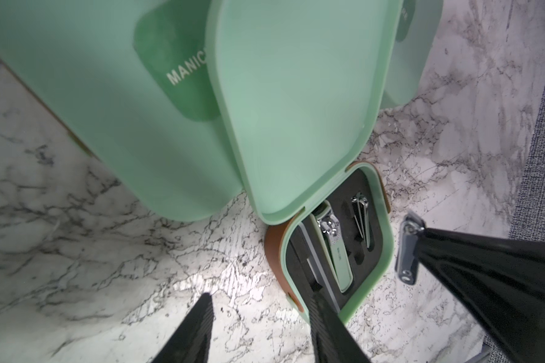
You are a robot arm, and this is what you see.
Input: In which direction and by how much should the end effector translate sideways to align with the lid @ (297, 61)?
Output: Maybe 0.015 meters right.
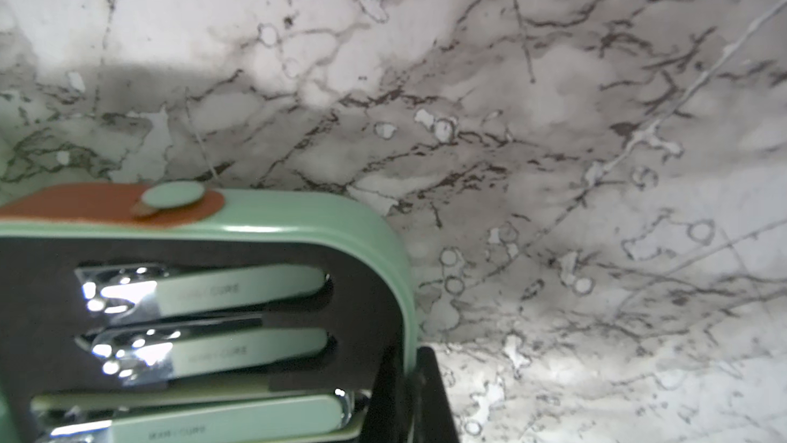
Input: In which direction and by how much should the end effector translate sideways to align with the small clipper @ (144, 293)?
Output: Maybe 0.059 meters left.
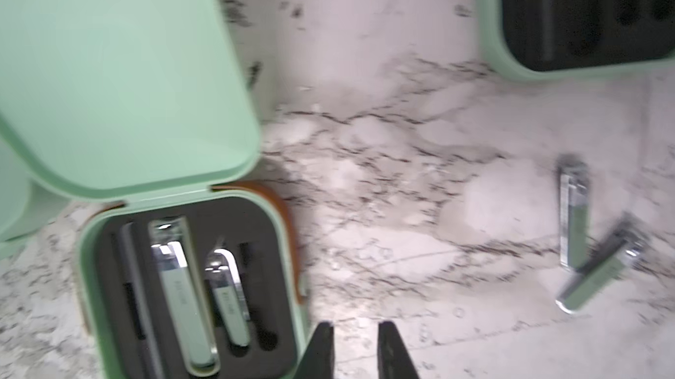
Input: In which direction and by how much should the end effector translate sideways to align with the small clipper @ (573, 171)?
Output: Maybe 0.117 meters right.
